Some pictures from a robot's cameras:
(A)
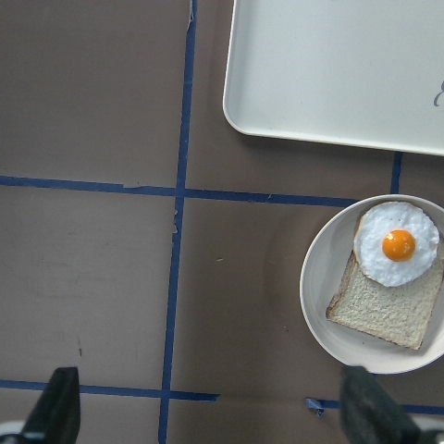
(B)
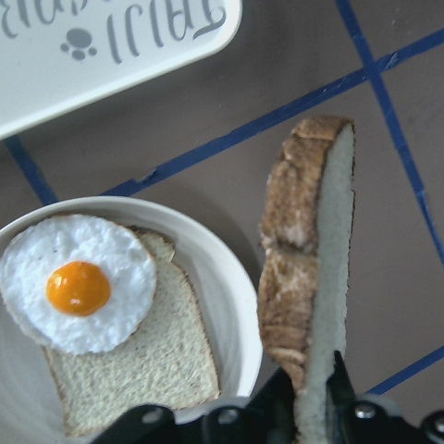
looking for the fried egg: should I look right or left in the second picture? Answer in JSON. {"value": "left"}
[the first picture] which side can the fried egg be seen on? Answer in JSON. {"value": "right"}
